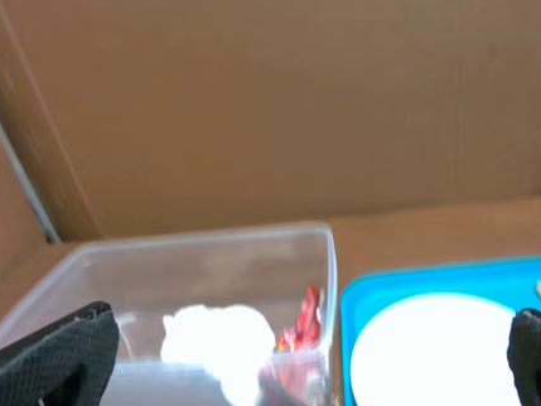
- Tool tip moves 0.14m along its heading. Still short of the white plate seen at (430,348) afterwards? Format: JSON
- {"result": true}
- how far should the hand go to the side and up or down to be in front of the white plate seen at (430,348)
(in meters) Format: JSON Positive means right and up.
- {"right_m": 0.115, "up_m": -0.257}
